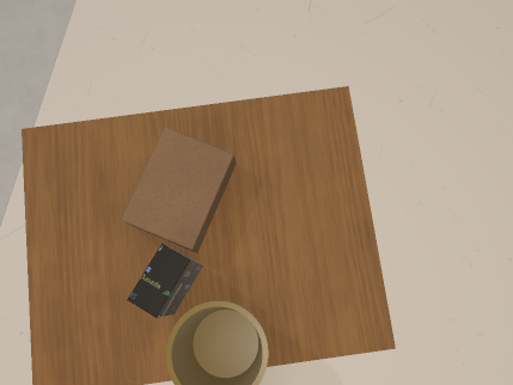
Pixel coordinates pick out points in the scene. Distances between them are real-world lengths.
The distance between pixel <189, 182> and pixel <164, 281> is 0.101 meters.
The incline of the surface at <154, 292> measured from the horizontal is 0 deg.
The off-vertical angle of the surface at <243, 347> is 90 deg.
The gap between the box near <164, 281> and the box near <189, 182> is 0.005 meters.
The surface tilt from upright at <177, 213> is 90 deg.
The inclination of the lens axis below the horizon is 80 deg.
